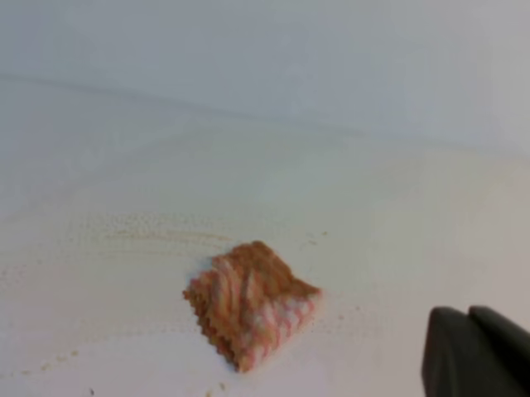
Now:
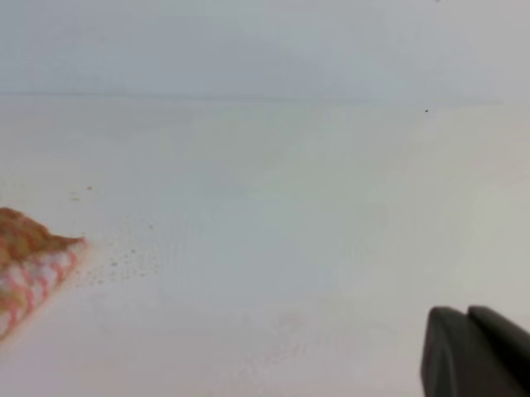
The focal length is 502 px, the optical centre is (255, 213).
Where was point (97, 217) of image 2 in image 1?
[329, 266]
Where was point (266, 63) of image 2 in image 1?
[510, 122]
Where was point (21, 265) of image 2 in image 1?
[272, 303]
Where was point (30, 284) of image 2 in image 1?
[278, 324]
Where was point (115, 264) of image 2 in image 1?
[342, 317]
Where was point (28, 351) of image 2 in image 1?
[273, 383]
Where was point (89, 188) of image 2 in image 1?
[325, 233]
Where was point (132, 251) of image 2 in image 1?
[357, 308]
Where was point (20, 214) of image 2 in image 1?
[271, 251]
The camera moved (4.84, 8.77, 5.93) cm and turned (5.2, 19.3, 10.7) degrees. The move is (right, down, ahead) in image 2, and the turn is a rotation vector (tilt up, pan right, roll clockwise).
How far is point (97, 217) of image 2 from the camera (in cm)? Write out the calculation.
Same point in image 1: (329, 266)
Lens distortion: small
Corrected for the turn = (329, 266) rotated by (-5.2, -19.3, -10.7) degrees = (172, 314)
Parallax in y = 314 - 217 = 97 px
Pixels from centre = 314 - 213 = 101 px
Depth = (focal length × move down - pixels from centre × move ahead) / parallax = (502 × 8.77 - 101 × 5.93) / 97 = (4402.54 - 598.93) / 97 = 3803.61 / 97 = 39.2 cm
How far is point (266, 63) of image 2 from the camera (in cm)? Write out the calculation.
Same point in image 1: (510, 122)
Lens distortion: small
Corrected for the turn = (510, 122) rotated by (-5.2, -19.3, -10.7) degrees = (307, 149)
Parallax in y = 149 - 63 = 86 px
Pixels from centre = 149 - 213 = -64 px
Depth = (focal length × move down - pixels from centre × move ahead) / parallax = (502 × 8.77 - (-64) × 5.93) / 86 = (4402.54 - (-379.52)) / 86 = 4782.06 / 86 = 55.6 cm
